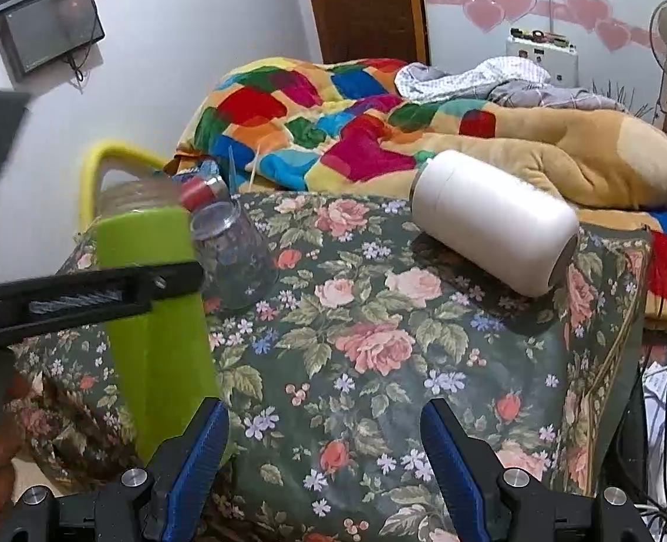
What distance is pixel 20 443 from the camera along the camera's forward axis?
0.41 meters

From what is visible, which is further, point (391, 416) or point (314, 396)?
point (314, 396)

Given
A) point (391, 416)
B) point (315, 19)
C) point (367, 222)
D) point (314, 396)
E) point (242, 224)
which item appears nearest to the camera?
point (391, 416)

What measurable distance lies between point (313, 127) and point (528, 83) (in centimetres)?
52.8

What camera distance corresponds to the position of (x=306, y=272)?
13.47 inches

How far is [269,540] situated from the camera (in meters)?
0.20

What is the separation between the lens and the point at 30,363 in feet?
1.35

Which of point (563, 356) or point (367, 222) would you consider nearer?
point (563, 356)

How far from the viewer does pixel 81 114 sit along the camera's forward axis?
1.08 meters

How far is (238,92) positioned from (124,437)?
32.88 inches

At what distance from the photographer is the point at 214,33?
163.5 centimetres

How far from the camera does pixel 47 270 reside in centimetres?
107.4

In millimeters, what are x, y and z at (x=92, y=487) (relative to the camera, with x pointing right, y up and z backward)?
(-326, -280, -343)

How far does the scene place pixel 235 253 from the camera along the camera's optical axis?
0.30 metres

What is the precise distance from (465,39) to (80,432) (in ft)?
7.37

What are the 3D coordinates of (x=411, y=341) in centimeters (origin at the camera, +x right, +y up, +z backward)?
(5.9, -5.3, -26.8)

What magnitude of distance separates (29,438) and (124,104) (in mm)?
1396

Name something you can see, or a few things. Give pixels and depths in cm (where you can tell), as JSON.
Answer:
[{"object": "white tumbler", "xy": [497, 227], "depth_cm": 24.9}, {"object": "floral cushion", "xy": [391, 339], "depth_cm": 27.3}, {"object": "green cup", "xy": [156, 339], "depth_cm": 16.9}, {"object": "patchwork blanket", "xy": [332, 110], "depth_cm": 90.0}, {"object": "clear glass", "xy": [232, 256]}]
